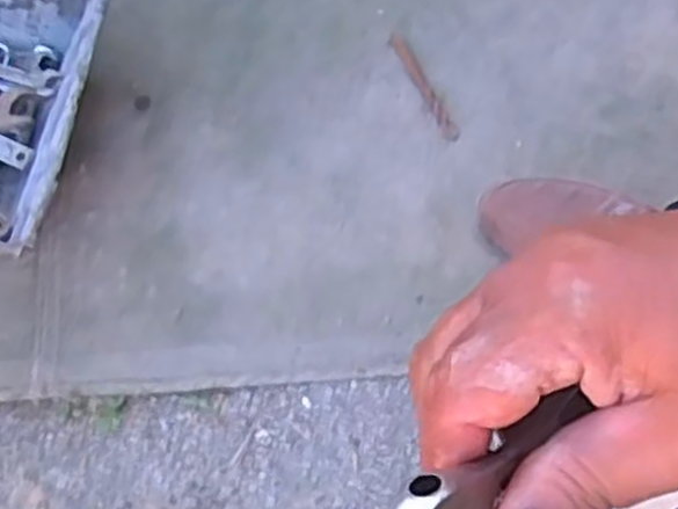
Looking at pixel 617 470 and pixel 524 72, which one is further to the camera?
pixel 524 72

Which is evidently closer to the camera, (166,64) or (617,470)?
(617,470)

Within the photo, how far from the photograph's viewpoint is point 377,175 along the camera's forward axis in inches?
31.77

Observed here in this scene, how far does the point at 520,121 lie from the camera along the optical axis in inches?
32.15

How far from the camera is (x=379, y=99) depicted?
2.733ft

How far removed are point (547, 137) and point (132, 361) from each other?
1.366 ft

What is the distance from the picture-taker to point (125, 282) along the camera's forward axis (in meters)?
0.787

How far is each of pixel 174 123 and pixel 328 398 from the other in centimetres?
30.5

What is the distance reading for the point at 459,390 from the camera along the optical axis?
0.233 meters

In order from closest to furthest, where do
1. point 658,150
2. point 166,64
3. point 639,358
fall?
point 639,358, point 658,150, point 166,64

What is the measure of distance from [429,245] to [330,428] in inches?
7.17

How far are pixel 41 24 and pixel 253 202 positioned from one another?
27.3 cm

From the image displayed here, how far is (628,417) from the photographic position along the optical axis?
0.233 m

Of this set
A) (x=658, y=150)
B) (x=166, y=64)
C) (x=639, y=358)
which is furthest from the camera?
(x=166, y=64)

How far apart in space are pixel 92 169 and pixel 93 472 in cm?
27.6

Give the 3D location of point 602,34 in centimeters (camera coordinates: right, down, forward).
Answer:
(26.4, -22.1, 88.4)

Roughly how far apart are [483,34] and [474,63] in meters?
0.042

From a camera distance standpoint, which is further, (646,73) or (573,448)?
(646,73)

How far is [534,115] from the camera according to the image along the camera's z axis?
82.0cm

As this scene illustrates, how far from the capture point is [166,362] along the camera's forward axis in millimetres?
758

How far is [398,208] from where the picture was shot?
79.9 cm

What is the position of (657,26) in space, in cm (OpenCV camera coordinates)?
(31.8, -22.8, 87.8)

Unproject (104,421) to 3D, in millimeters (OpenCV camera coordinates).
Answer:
(-194, 138, 747)
